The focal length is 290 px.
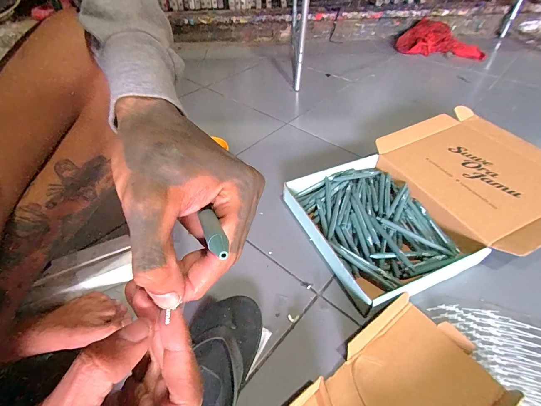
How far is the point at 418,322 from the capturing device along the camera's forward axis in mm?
452

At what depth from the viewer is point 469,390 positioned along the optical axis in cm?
39.1

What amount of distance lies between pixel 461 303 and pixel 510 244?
13.0 centimetres

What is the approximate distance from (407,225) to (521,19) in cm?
140.1

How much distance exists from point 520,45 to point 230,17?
126.1 centimetres

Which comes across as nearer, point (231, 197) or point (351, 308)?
point (231, 197)

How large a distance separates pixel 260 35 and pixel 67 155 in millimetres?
1260

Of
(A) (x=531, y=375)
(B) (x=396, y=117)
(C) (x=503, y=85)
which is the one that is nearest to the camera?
(A) (x=531, y=375)

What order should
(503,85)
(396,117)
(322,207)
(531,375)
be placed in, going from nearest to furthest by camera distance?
1. (531,375)
2. (322,207)
3. (396,117)
4. (503,85)

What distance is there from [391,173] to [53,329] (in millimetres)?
678

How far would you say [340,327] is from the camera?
457mm

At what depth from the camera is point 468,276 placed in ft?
1.674

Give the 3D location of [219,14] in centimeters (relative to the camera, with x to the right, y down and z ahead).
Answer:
(-22.7, -83.7, 128.8)

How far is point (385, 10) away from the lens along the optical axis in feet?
4.152

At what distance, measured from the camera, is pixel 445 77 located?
1049 millimetres

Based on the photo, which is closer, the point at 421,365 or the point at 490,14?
the point at 421,365

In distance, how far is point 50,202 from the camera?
0.312m

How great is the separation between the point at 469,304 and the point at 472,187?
23.8 centimetres

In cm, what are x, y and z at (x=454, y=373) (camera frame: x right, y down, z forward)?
(25.8, 23.9, 40.5)

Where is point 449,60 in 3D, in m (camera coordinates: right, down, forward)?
(0.691, -0.552, 1.118)

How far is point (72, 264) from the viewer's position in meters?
0.491

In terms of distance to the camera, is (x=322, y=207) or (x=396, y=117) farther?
(x=396, y=117)

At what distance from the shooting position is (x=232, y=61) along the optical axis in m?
1.262
